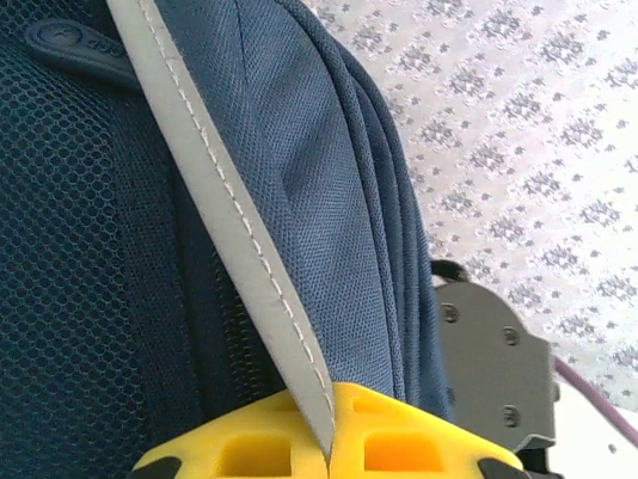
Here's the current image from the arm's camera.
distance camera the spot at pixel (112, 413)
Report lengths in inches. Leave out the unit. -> 3.3
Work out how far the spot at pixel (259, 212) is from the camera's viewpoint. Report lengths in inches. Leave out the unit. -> 3.1
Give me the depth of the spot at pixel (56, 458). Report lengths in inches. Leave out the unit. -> 3.1
